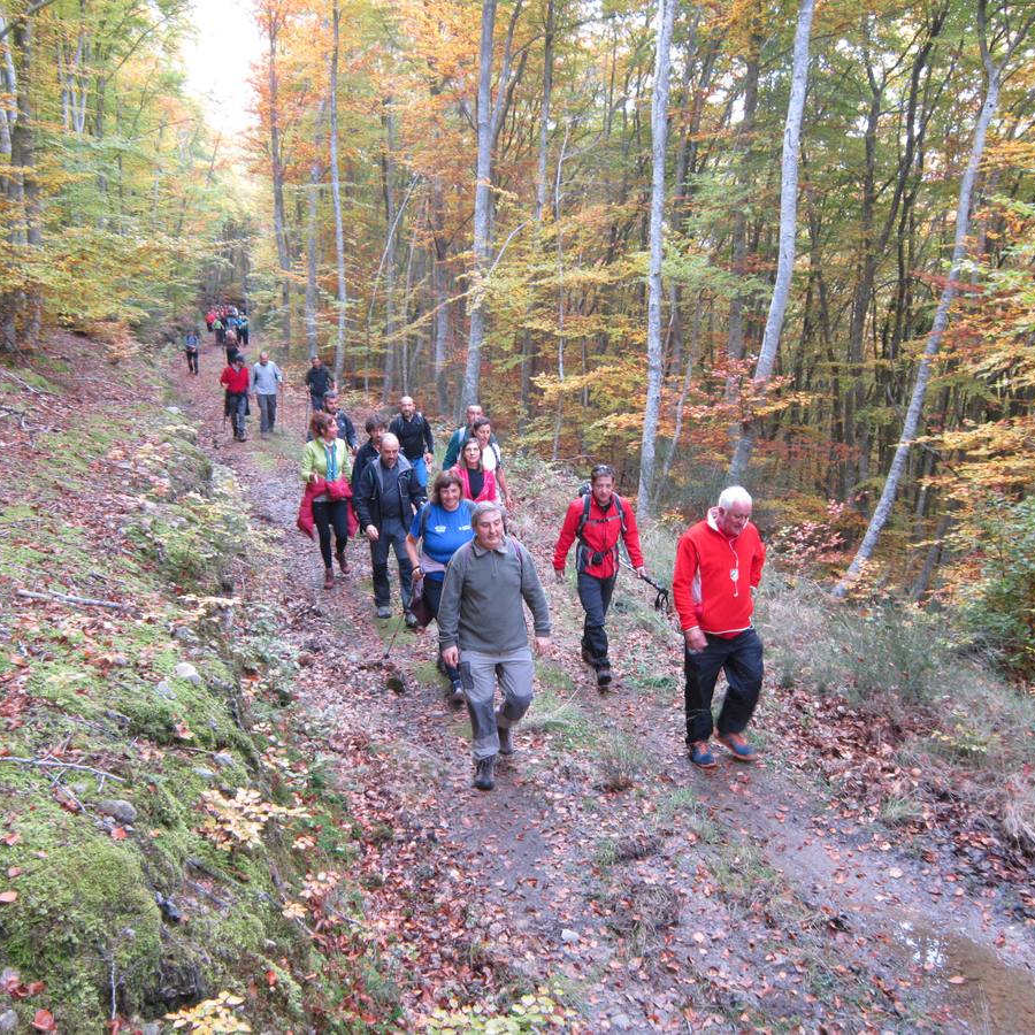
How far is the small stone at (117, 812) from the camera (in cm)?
294.5
